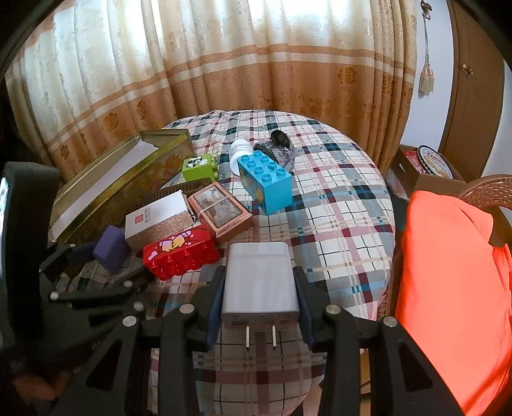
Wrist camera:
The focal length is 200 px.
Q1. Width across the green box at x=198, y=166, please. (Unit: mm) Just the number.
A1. 43

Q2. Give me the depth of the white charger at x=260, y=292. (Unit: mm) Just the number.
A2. 94

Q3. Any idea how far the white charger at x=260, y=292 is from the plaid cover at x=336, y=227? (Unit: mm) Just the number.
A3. 106

